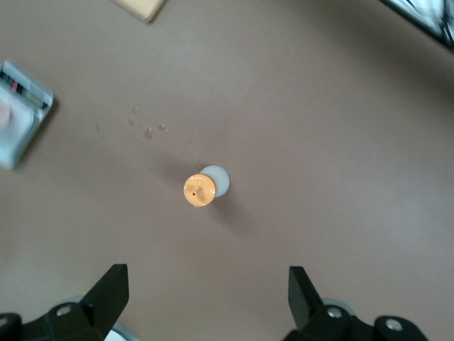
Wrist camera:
Along where the gripper points, the separation between its tips and the orange cap at pixel <199, 191> is 29 cm.
To be in line with the orange cap at pixel <199, 191>, the fingertips should slide 3 cm to the left.
